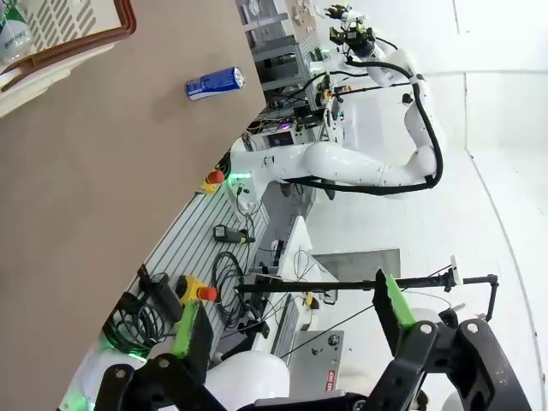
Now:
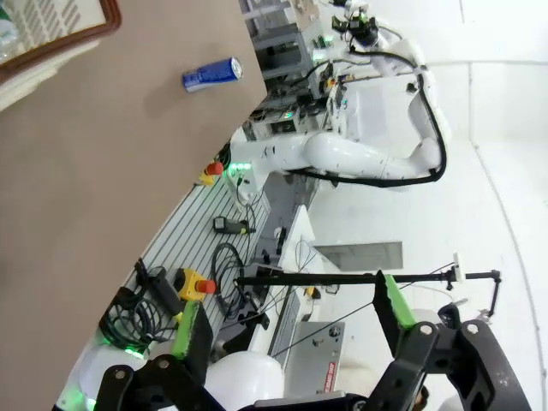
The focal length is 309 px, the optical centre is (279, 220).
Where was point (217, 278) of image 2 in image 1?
[218, 287]
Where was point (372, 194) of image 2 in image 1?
[368, 205]
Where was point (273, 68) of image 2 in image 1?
[270, 81]
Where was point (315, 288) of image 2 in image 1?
[313, 297]
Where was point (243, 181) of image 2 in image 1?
[243, 190]
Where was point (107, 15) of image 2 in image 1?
[122, 19]
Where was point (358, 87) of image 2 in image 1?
[354, 99]
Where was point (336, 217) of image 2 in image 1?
[333, 228]
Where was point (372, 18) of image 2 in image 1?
[369, 28]
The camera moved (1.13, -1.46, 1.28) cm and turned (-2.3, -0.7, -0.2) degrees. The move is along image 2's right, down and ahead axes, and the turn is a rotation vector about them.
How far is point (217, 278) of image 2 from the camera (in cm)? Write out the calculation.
Same point in image 1: (218, 287)
Lens distortion: small
With the camera's turn undone = (218, 287) rotated by (2.3, 0.7, 0.2) degrees = (222, 274)
Parallax in x = 222 − 217 = 5 px, too small to triangulate
Estimated depth ≈ 97.8 cm
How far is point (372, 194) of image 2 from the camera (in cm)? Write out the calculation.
Same point in image 1: (368, 205)
Lens distortion: small
With the camera's turn undone = (368, 205) rotated by (2.3, 0.7, 0.2) degrees = (372, 193)
Parallax in y = 193 − 194 = -1 px, too small to triangulate
Estimated depth ≈ 381.9 cm
